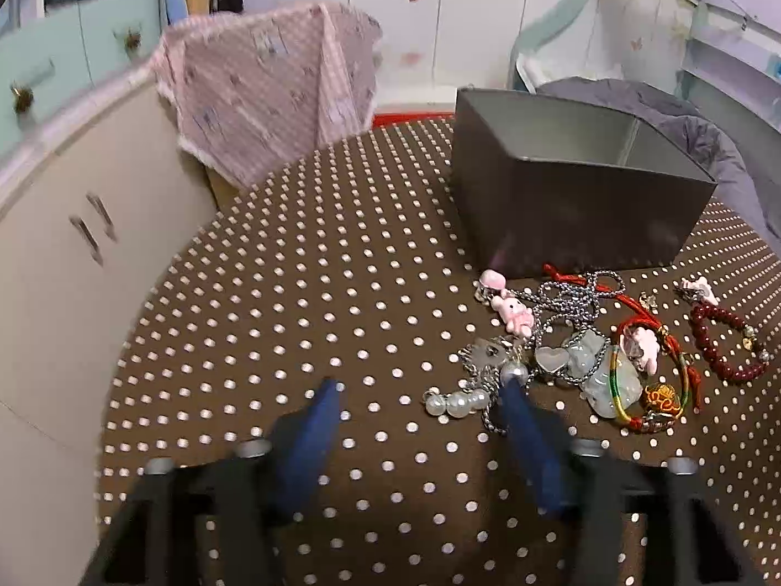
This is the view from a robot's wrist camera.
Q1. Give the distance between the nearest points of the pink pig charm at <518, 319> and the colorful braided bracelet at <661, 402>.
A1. 35mm.

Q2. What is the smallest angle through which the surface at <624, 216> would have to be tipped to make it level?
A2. 89 degrees.

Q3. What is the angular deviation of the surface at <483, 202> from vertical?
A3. 2 degrees.

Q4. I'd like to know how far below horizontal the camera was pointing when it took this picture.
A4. 49 degrees.

